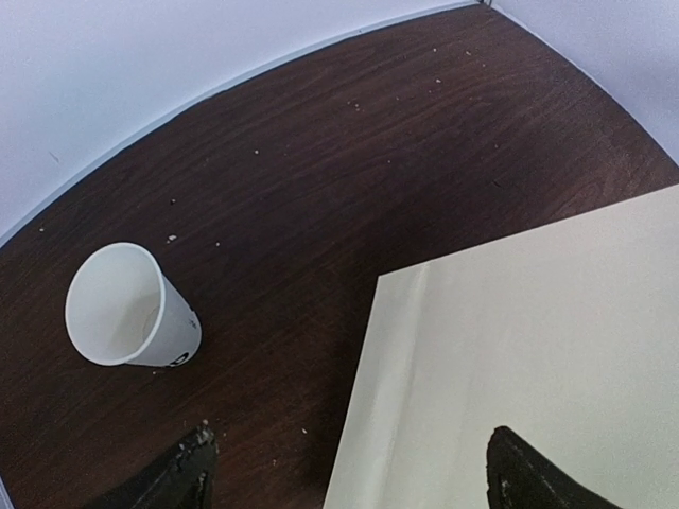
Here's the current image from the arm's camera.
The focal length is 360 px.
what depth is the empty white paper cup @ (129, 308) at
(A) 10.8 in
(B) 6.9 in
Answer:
A
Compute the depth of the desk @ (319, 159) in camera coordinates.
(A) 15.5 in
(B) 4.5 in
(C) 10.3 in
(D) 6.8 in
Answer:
A
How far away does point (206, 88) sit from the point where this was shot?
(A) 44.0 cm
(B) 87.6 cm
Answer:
A
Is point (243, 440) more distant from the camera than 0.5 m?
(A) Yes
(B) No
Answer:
B
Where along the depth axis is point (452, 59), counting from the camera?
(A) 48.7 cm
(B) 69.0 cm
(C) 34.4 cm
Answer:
A
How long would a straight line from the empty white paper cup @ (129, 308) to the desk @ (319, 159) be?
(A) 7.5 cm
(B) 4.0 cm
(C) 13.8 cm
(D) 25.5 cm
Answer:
D
